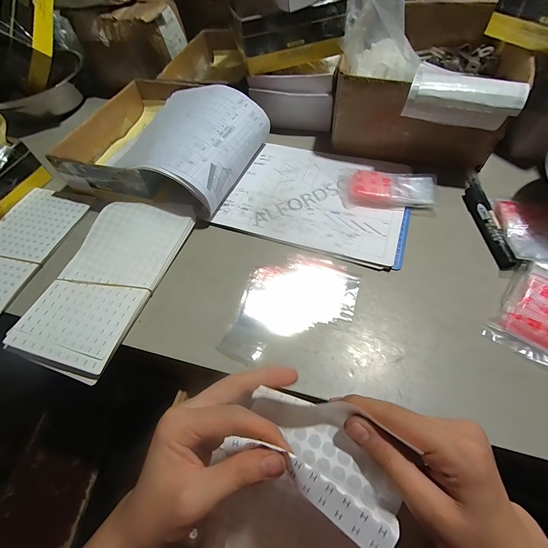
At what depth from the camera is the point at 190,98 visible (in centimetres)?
48.2

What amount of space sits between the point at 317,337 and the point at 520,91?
39.9cm

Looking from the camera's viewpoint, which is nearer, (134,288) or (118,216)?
(134,288)

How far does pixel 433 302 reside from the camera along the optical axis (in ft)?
1.117

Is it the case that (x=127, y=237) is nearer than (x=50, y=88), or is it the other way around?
(x=127, y=237)

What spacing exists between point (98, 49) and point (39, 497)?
87.7 centimetres

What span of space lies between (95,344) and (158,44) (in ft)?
1.986

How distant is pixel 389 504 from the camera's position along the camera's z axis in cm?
20.1

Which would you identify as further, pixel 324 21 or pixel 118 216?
pixel 324 21

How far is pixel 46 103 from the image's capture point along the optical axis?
23.59 inches

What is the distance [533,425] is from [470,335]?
9.3 centimetres

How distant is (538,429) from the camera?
10.59 inches

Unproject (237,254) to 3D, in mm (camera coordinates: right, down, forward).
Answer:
(-50, -26, 390)

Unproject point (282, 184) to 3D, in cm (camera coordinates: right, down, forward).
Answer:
(1.4, -14.6, 46.6)

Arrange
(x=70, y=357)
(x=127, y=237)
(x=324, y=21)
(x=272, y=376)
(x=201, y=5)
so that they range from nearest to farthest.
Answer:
(x=272, y=376) < (x=70, y=357) < (x=127, y=237) < (x=324, y=21) < (x=201, y=5)

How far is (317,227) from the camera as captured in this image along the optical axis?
0.414m

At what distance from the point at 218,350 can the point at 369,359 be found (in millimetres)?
166

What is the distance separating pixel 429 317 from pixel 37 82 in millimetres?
801

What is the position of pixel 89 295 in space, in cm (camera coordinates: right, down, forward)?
(-23.2, 2.7, 35.9)

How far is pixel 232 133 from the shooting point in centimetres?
43.7

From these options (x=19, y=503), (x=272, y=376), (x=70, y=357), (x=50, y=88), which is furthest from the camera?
(x=50, y=88)

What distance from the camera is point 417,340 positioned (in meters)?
0.318

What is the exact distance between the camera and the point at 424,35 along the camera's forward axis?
0.594m
